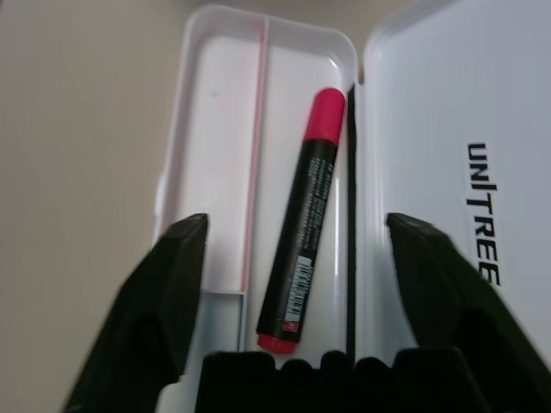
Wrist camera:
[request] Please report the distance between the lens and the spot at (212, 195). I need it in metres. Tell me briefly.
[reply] About 0.149 m from the camera.
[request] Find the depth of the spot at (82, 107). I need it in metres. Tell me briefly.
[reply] Approximately 0.150 m.
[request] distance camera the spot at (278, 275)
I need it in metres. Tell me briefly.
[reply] Approximately 0.138 m.
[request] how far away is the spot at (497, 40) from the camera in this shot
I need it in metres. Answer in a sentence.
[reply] Its depth is about 0.133 m.
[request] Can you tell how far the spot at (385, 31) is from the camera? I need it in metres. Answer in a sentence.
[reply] I'd estimate 0.167 m.
